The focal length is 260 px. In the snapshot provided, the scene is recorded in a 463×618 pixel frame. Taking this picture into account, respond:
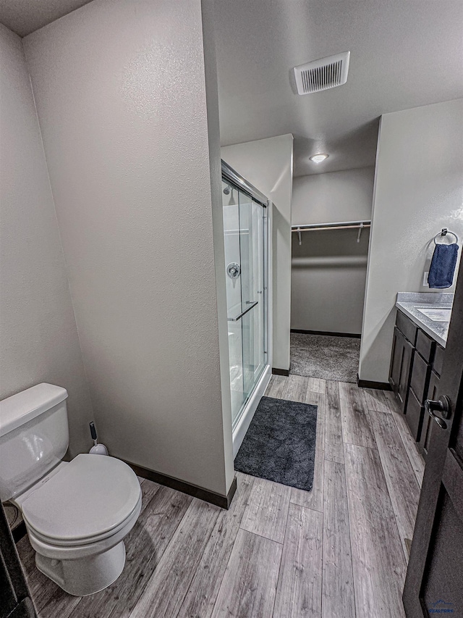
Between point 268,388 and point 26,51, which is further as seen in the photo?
point 268,388

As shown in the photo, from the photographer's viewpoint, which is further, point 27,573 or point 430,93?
point 430,93

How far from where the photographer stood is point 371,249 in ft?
7.91

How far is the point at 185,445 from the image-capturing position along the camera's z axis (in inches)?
58.2

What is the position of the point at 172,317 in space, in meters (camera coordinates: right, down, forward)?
(-0.30, 0.04, 1.31)

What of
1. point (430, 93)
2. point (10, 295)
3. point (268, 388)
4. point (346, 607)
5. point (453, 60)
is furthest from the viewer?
point (268, 388)

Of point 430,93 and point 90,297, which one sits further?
point 430,93

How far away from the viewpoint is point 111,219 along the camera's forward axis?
1.31 metres

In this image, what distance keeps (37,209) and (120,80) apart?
76 cm

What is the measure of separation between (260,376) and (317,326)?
2.05m

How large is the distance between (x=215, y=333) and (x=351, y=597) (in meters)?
1.25

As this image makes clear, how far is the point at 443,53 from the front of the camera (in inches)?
58.4

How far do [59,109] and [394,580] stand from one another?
107 inches

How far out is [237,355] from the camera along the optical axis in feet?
7.39

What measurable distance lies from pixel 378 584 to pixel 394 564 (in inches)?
5.3

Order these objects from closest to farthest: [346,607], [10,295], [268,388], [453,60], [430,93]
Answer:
[346,607]
[10,295]
[453,60]
[430,93]
[268,388]

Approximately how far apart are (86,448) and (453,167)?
348 cm

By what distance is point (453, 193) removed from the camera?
2104mm

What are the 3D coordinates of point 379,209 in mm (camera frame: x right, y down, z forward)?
(1330, -891, 2305)

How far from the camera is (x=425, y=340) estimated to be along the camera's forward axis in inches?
66.0

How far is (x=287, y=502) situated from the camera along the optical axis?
1.51m

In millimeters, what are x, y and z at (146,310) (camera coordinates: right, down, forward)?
(-454, 8, 1368)

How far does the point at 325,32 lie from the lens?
1.34 m
